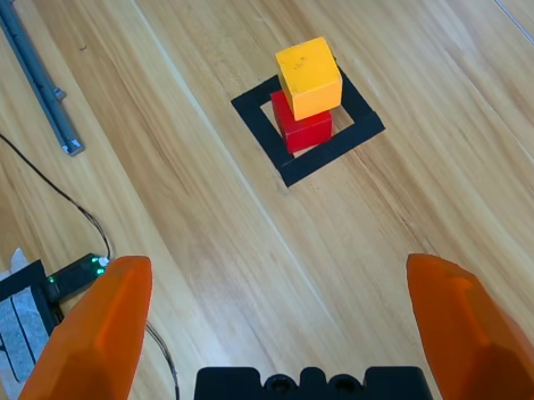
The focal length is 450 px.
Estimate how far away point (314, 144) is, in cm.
40.0
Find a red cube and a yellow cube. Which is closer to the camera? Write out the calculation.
Red cube: pixel (306, 133), depth ≈ 37.3 cm
Yellow cube: pixel (311, 82), depth ≈ 32.6 cm
Depths: 32.6 < 37.3
Closer to the camera: yellow cube
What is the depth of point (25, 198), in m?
0.424
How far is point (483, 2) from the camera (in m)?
0.409
